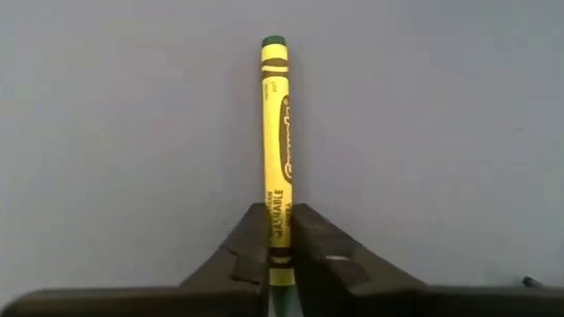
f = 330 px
In the real world, the longest dimension of the yellow crayon is about 7.4 centimetres.
